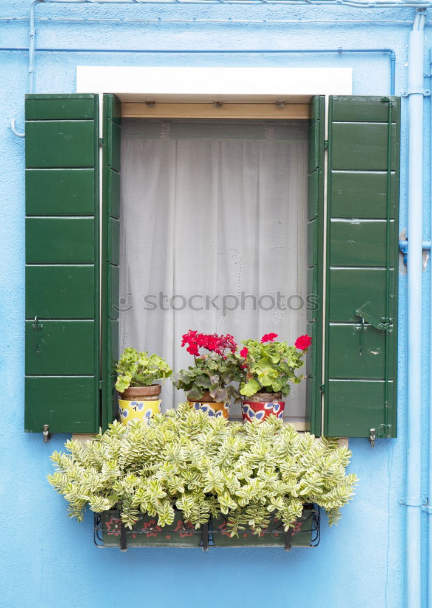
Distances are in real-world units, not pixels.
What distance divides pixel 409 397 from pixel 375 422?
0.25 meters

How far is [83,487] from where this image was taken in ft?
10.6

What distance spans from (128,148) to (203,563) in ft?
8.05

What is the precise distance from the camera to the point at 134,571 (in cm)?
364

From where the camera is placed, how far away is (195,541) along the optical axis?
338cm

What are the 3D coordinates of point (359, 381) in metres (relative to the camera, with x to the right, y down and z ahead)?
(0.78, 0.42, 3.56)

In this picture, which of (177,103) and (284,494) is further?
(177,103)

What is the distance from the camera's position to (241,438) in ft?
11.2

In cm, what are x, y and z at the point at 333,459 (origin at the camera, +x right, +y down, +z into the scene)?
(59, 78, 332)

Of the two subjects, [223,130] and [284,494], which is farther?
[223,130]

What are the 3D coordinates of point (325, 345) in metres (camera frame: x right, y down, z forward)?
(0.60, 0.23, 3.59)

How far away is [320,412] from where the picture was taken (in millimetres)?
3629

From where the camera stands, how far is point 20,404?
12.1 feet

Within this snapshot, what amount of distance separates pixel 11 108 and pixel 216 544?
8.64 ft

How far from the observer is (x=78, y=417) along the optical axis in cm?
355

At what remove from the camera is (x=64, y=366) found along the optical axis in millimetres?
3559

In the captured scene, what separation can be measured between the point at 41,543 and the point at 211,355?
4.63ft

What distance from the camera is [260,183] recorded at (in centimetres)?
402

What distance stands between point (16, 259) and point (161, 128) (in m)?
1.17

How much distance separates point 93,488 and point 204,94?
2192 mm
